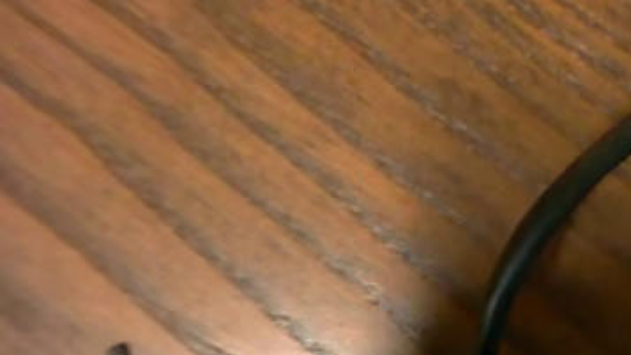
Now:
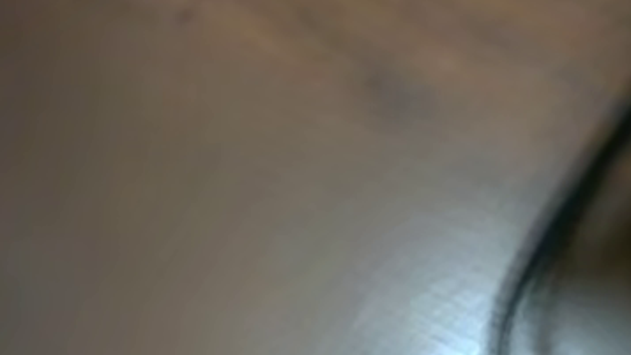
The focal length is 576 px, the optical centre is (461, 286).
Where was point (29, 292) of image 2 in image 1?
out of view
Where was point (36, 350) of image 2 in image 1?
out of view
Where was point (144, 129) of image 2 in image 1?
out of view
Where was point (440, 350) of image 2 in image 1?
out of view
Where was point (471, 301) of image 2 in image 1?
out of view
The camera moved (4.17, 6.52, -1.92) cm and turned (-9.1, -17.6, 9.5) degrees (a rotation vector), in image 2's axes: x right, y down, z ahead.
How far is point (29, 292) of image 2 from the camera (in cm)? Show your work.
Same point in image 1: out of view, so can't triangulate
Depth by eye ≈ 18.3 cm
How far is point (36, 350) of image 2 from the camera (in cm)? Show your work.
Same point in image 1: out of view, so can't triangulate
Depth by eye ≈ 18.9 cm
